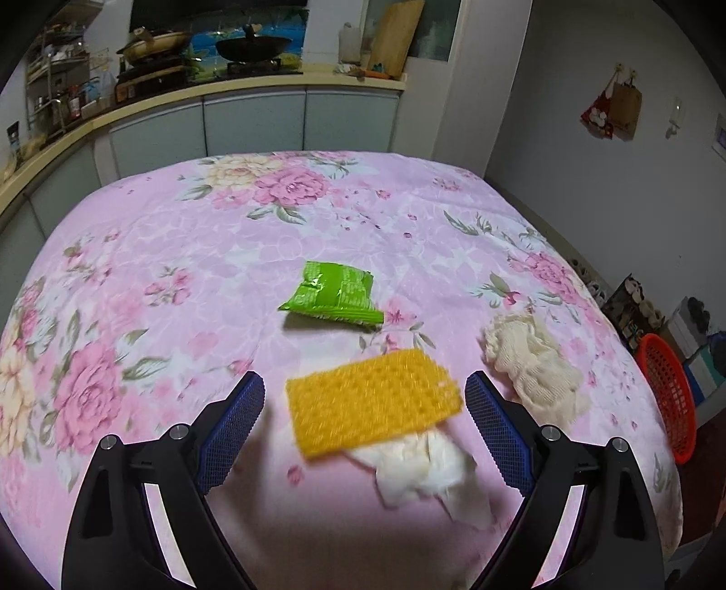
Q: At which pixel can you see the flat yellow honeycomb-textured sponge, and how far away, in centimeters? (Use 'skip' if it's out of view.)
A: (375, 409), 11.8 centimetres
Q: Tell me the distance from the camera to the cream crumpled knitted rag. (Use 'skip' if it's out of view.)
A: About 13.9 centimetres
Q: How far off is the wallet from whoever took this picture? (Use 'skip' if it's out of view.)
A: skip
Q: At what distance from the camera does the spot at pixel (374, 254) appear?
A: About 22.4 centimetres
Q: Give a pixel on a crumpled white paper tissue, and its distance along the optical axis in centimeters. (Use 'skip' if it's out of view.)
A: (422, 468), 10.5 centimetres
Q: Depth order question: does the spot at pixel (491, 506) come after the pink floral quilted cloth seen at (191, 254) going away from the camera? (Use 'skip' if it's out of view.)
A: Nope
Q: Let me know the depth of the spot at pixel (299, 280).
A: About 19.4 centimetres
